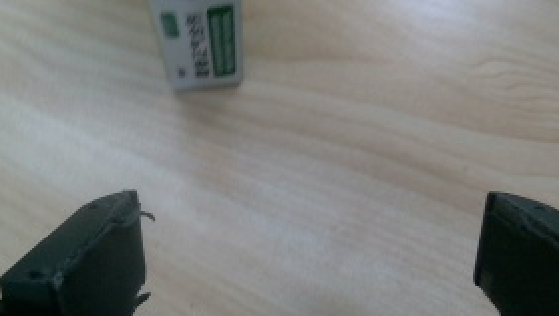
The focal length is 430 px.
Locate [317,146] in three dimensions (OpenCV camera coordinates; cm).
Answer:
(1.5, -0.4, 16.8)

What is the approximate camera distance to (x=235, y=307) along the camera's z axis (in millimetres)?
140

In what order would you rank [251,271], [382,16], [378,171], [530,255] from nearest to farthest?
[530,255] < [251,271] < [378,171] < [382,16]

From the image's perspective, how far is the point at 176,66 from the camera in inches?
6.15

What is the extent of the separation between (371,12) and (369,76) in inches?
1.34

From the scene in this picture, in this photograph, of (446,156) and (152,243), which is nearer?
(152,243)

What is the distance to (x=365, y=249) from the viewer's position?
15.3cm

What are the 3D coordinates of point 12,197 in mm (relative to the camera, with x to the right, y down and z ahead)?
(-92, 14, 147)

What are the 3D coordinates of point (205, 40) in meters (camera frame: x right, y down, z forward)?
(-0.024, -0.038, 0.145)

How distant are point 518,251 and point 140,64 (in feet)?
0.484

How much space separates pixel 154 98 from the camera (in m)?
0.169

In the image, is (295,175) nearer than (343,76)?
Yes

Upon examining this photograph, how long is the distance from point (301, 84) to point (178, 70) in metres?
0.050

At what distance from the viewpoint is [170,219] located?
150 mm

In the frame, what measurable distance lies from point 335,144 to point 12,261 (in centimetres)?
12.0

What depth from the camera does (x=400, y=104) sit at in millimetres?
180

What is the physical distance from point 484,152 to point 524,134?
21 millimetres

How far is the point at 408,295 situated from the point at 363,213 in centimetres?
3.3

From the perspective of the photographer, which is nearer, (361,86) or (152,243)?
(152,243)

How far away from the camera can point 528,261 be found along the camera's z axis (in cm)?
7.9

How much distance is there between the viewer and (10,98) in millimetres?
162

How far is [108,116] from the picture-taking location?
0.164 meters

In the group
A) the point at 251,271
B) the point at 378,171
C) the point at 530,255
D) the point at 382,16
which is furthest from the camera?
the point at 382,16
